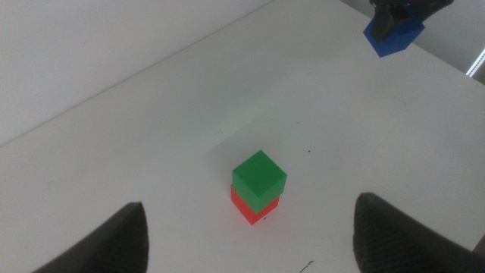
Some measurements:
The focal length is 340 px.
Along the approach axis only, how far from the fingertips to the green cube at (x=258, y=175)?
283 mm
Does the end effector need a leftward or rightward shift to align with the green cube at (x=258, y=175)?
Right
